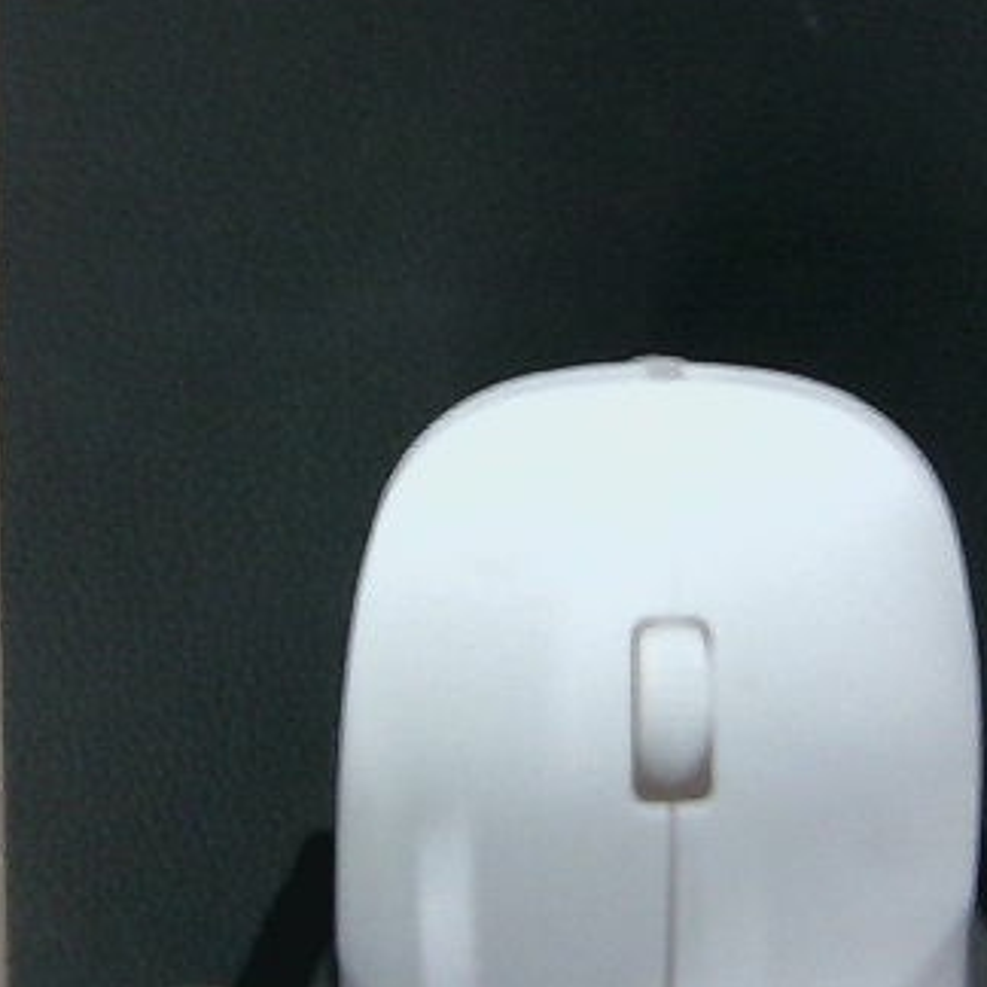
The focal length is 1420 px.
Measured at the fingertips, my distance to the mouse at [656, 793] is 4 cm.
